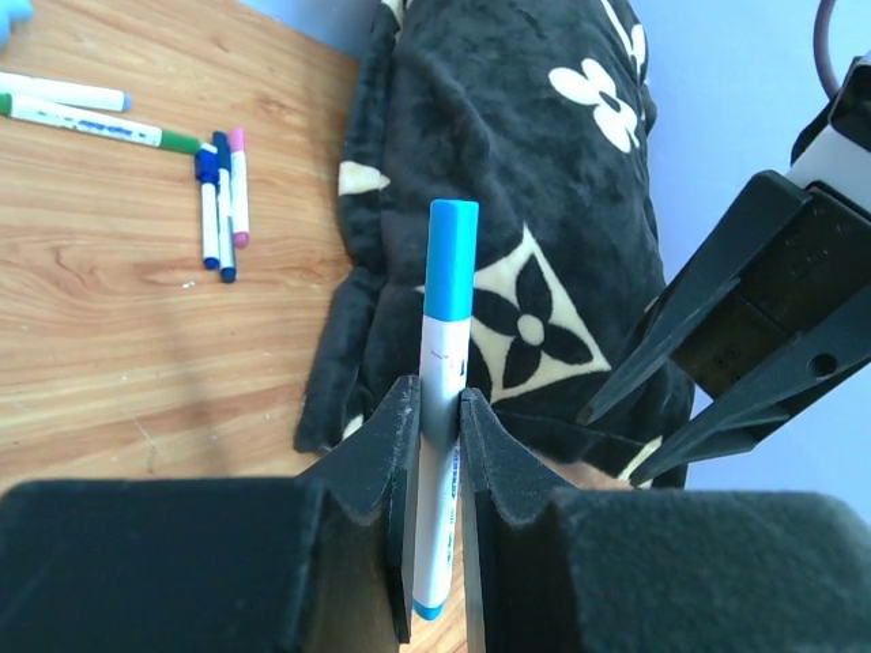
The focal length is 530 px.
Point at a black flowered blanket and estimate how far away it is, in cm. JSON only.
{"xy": [509, 105], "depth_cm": 46.2}
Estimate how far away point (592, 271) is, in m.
0.413
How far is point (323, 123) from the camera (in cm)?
56.8
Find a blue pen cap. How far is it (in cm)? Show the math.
Pixel: (449, 289)
Edges: (446, 320), (455, 200)
Span in pixels = sqrt((455 - 446)^2 + (320 - 200)^2) = 120 px
True span ≈ 3.0 cm
Distance from the camera = focal length * true span / span in pixels = 530 * 3.0 / 120 = 13.2 cm
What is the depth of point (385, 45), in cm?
55.8
